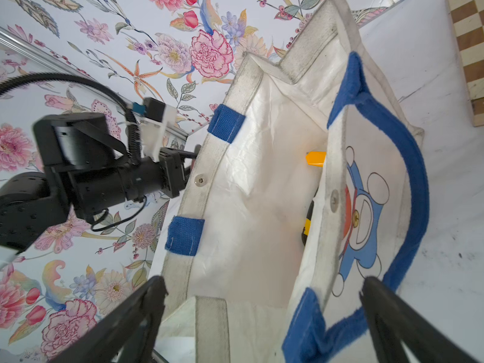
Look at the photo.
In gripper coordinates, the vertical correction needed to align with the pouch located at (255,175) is 4.3 cm down.
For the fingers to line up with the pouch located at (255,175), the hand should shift 1.2 cm to the left.
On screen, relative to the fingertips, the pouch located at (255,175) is higher.
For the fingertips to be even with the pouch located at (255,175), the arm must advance 19.6 cm.
